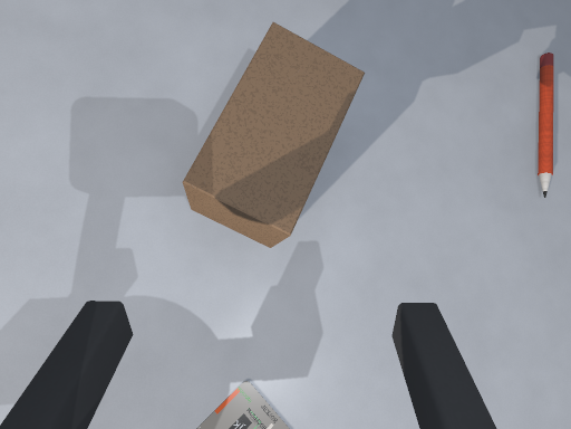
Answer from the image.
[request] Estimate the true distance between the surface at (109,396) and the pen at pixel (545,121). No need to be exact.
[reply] 361 millimeters
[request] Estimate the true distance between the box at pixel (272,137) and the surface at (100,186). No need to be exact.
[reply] 116 millimeters
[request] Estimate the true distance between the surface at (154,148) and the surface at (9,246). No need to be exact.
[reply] 98 millimeters
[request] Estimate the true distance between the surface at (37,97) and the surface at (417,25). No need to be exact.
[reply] 280 millimeters
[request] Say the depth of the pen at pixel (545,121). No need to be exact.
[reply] 284 millimeters
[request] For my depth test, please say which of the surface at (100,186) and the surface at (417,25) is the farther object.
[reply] the surface at (417,25)
